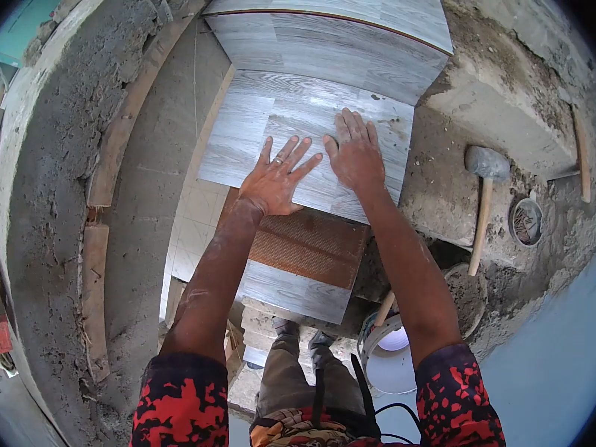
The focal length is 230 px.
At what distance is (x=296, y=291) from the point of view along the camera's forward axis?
22.93 inches

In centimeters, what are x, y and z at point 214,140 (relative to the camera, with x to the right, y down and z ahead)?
(-17.3, -17.5, 43.6)

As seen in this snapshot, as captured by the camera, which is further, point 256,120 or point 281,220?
point 281,220

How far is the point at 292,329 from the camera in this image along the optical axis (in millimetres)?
1089

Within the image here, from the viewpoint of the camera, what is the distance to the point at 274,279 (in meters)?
0.59

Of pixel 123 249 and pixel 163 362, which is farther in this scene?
pixel 123 249

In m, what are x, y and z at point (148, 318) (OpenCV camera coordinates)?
(-0.302, 0.191, 0.363)

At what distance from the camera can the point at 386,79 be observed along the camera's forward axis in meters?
0.34

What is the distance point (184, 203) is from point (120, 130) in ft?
10.99

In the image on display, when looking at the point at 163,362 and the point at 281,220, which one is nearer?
the point at 163,362

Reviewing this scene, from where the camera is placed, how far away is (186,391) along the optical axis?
0.472 ft

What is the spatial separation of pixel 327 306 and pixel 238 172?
39.8 centimetres

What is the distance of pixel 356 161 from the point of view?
1.193 feet

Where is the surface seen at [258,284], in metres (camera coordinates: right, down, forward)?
(-0.105, 0.162, 0.587)

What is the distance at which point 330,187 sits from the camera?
16.28 inches

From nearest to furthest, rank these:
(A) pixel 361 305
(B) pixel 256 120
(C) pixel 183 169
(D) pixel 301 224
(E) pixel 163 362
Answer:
(E) pixel 163 362 → (C) pixel 183 169 → (B) pixel 256 120 → (D) pixel 301 224 → (A) pixel 361 305

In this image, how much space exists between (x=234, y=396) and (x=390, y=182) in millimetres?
2755

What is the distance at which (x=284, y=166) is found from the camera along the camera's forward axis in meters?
0.40

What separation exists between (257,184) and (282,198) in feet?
0.17

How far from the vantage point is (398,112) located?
39.7 cm

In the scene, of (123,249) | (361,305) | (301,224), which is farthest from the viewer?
(361,305)

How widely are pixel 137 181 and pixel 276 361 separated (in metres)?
0.68

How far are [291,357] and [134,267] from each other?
0.62 metres
